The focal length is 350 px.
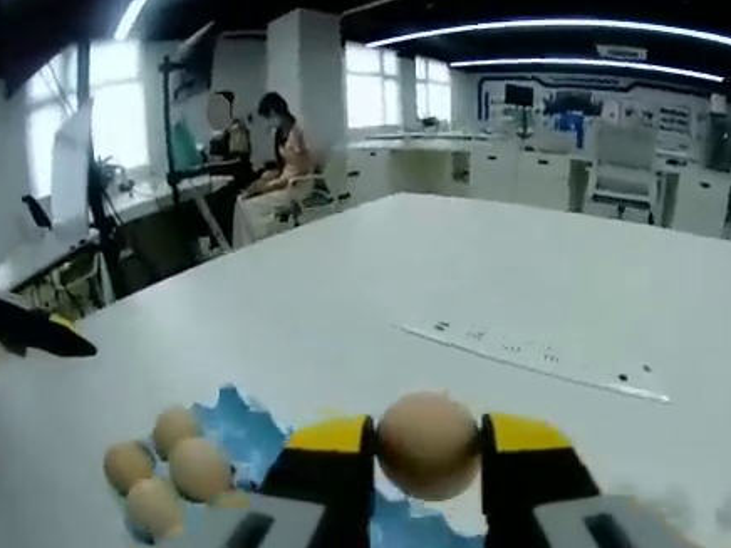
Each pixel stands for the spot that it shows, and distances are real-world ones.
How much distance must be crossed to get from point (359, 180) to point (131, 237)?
7.174 feet

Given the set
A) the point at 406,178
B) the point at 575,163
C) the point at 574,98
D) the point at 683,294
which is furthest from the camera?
the point at 574,98

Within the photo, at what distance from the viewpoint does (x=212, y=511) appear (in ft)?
0.184

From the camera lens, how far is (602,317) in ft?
1.121

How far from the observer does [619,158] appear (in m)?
1.692

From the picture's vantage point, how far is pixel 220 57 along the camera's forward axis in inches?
149.32

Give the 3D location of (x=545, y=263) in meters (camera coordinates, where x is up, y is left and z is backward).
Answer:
(0.013, -0.279, -0.496)

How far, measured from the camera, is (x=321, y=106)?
390.5 cm

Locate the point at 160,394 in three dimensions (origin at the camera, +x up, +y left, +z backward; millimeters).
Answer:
(-125, 218, -306)

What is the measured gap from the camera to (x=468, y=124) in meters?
6.008

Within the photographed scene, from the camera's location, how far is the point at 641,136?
153.4cm

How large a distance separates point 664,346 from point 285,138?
2.263m

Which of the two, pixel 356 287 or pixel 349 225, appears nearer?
pixel 356 287

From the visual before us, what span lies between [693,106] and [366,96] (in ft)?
18.704

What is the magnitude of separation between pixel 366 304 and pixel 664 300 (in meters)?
0.404

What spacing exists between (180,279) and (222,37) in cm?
474.5

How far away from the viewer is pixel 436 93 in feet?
19.119

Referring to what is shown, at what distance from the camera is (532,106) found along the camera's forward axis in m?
4.708

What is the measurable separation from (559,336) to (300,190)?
2124 millimetres

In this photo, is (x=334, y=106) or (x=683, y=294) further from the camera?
(x=334, y=106)

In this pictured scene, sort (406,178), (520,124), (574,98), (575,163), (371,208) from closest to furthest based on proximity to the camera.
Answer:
(371,208) < (575,163) < (406,178) < (574,98) < (520,124)

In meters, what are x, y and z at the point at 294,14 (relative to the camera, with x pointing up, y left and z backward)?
(3.051, 1.014, -3.326)
